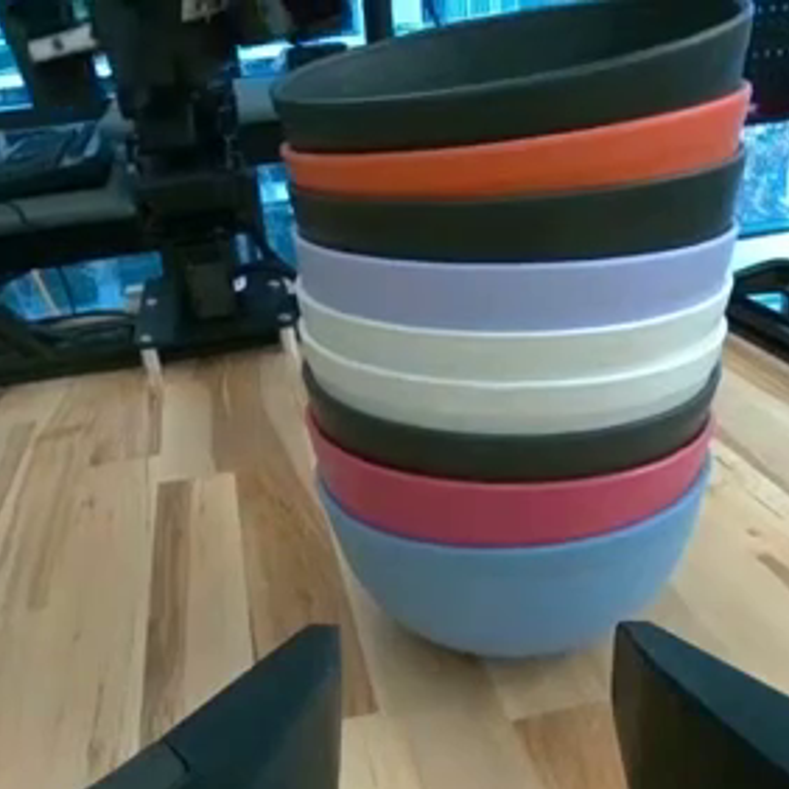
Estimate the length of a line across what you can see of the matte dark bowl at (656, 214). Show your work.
Physical span ~ 12.2 cm
Edges: (307, 235), (734, 198)
Span in the image = sqrt((734 - 307)**2 + (235 - 198)**2) = 429 px
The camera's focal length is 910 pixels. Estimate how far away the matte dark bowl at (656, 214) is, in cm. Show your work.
Depth = focal length * physical span / span in the image = 910 * 12.2 / 429 = 25.9 cm
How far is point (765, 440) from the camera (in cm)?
49.2
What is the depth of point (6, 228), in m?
0.994
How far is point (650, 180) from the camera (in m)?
0.234
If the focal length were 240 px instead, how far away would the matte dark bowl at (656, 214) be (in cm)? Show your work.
Depth = focal length * physical span / span in the image = 240 * 12.2 / 429 = 6.8 cm
